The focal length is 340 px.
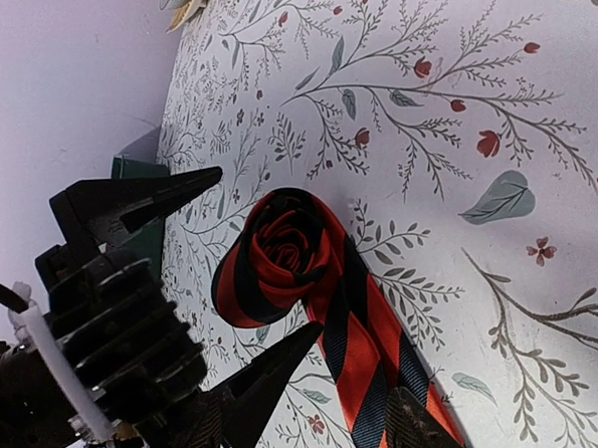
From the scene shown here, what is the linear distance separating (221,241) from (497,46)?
29.4cm

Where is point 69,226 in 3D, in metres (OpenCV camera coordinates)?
(-0.098, 0.001, 0.124)

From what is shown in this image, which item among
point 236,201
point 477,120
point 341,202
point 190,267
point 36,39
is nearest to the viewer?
point 477,120

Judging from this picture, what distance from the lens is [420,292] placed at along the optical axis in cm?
15.2

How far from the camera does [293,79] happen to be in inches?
9.80

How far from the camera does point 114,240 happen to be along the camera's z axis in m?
0.163

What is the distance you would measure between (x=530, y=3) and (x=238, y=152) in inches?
10.59

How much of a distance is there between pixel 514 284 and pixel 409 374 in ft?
0.213

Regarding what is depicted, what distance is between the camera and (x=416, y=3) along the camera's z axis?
0.508 feet

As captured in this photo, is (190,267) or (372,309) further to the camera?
(190,267)

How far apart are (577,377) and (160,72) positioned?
79.4cm

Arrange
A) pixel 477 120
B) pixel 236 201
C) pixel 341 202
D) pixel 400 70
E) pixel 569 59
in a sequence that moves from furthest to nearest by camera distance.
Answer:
pixel 236 201, pixel 341 202, pixel 400 70, pixel 477 120, pixel 569 59

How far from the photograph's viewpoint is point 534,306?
0.107m

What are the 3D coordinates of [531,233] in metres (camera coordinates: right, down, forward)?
(0.089, 0.003, 0.111)

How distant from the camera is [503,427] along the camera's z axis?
10.8 cm

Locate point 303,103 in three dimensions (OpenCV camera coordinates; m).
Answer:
(0.003, -0.087, 0.238)

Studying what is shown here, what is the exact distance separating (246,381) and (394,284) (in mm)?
95

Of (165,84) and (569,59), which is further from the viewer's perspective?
(165,84)

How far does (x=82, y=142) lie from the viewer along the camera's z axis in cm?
60.9

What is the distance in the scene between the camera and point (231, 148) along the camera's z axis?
0.334 meters

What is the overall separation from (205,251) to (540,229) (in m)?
0.335

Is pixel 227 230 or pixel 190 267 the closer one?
pixel 227 230

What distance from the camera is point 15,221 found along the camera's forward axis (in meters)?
0.561
